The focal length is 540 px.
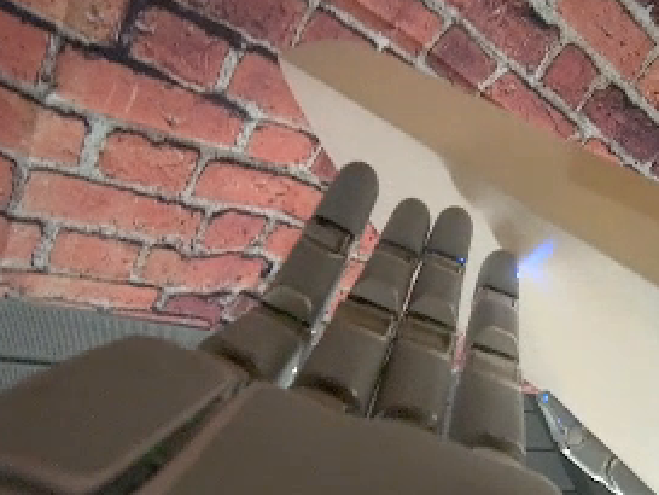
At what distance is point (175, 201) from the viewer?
720mm

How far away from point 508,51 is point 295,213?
13.90 inches

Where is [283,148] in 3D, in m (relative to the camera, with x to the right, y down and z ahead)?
(-0.050, -0.113, 0.723)

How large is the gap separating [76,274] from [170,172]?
17.7 cm

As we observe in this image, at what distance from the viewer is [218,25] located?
0.605 m

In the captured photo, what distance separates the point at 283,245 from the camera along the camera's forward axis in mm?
835

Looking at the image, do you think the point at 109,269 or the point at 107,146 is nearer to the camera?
the point at 107,146

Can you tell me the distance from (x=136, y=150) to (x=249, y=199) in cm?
14.4

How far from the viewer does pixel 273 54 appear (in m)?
0.638

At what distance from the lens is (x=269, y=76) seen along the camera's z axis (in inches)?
25.60

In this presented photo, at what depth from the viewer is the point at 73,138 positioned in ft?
2.102

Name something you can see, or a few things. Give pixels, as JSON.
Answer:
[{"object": "folder", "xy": [631, 307]}]

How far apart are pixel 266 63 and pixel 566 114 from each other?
409 mm

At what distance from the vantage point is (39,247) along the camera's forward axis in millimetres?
711

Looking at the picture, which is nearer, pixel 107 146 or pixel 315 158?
pixel 107 146

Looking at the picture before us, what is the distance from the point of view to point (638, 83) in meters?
0.724

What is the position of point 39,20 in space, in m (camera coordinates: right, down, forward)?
(-0.250, -0.185, 0.575)
